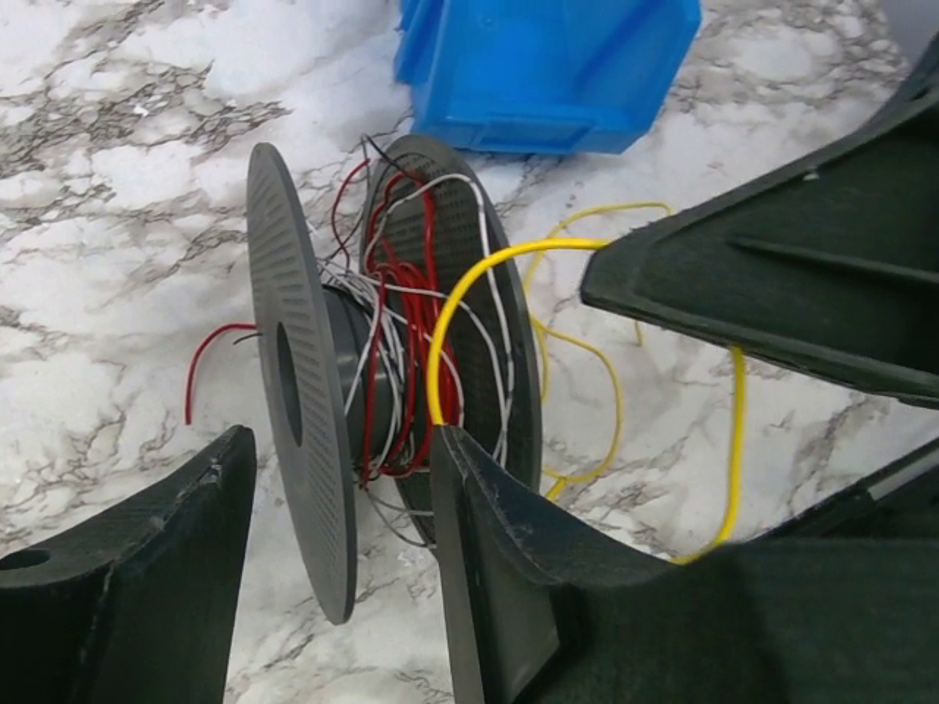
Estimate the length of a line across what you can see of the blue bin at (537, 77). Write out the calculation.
True size: about 17.1 cm
Edge pixels: (396, 77), (674, 77)
Apparent size = 674 - 396 = 278 px
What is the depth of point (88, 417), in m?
0.35
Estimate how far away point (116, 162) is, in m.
0.38
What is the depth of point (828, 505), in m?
0.45
